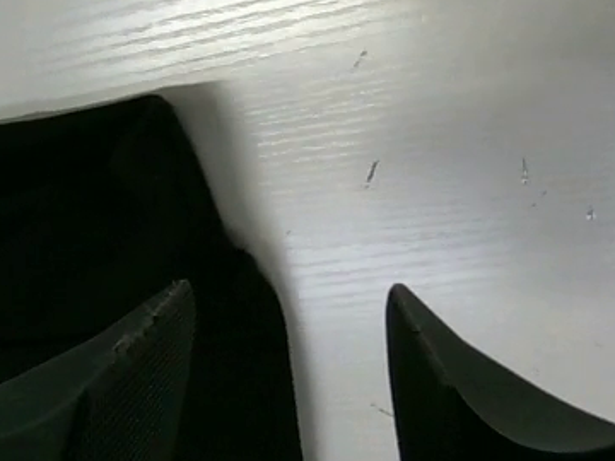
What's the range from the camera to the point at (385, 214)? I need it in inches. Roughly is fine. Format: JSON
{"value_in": 9}
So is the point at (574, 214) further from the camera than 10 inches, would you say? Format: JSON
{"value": false}
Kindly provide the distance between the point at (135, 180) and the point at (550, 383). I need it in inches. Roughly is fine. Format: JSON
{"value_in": 6}
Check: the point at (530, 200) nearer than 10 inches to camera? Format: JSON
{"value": true}
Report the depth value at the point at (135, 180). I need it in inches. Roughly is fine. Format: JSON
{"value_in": 9}
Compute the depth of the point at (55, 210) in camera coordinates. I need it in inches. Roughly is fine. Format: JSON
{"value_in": 10}
